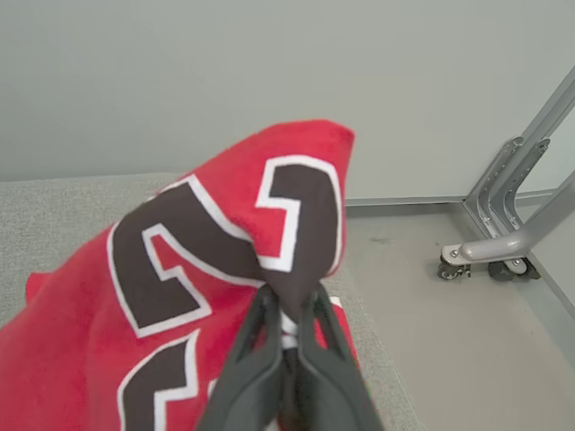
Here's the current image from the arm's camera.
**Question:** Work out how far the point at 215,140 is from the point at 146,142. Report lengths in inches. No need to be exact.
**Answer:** 4in

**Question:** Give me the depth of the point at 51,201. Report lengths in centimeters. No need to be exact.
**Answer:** 32cm

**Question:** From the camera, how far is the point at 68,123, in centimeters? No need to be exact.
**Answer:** 56cm

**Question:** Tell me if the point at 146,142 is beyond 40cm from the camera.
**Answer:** yep

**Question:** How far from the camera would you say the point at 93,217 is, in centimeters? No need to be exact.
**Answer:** 31cm

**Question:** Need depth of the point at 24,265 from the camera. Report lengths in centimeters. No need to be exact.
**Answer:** 27cm

